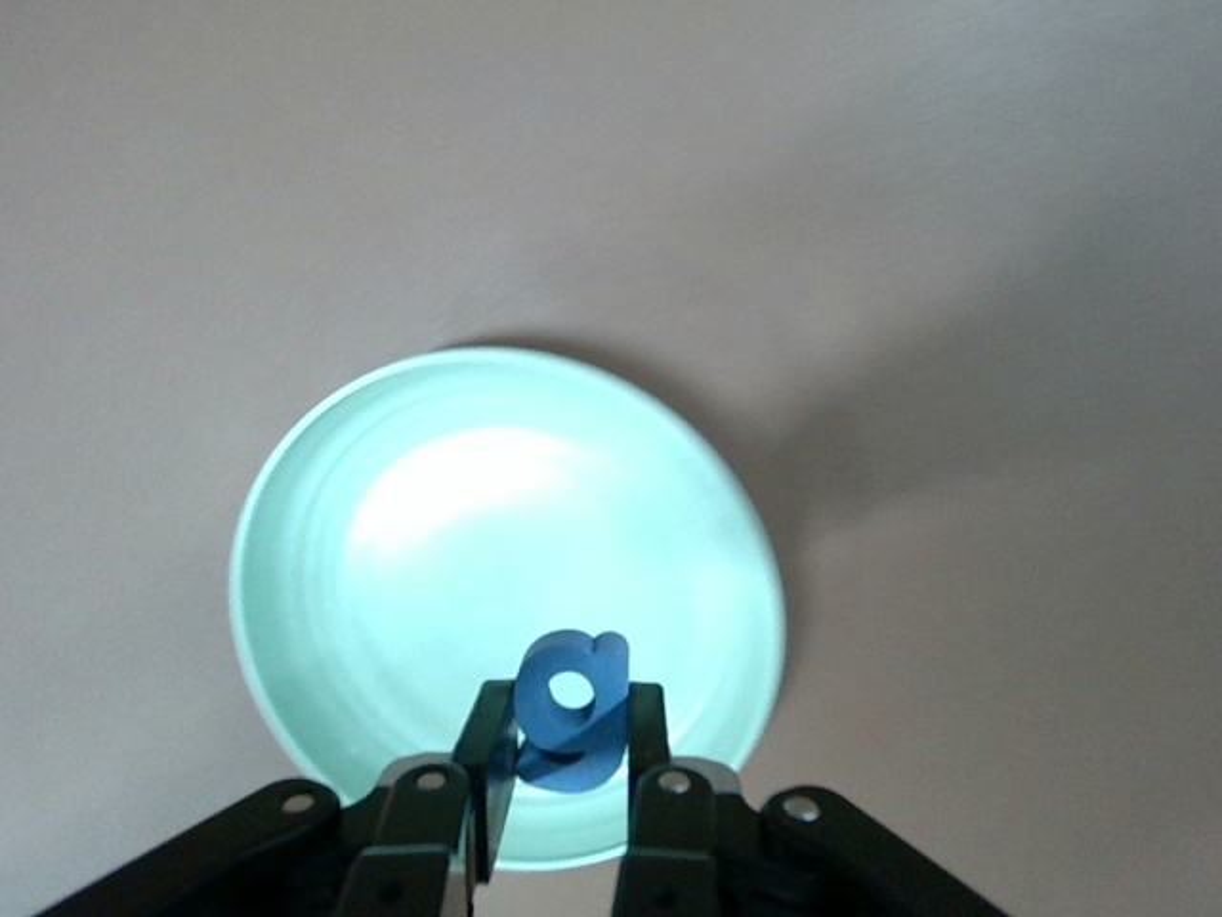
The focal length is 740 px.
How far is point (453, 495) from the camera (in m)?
0.276
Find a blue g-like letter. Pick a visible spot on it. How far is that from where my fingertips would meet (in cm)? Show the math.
Where the fingertips would meet: at (570, 746), depth ≈ 16.4 cm
Blue g-like letter: at (575, 744), depth ≈ 15.0 cm
Forward = object depth − fingertip depth = 15.0 − 16.4 = -1.4 cm
Right of the fingertips ≈ 0.2 cm
Down from the fingertips ≈ -0.6 cm
Distance = √(forward² + right² + down²) = √((-1.4)² + 0.2² + (-0.6)²) = 1.5 cm
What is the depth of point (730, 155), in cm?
24.3
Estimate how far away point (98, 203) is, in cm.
27.2
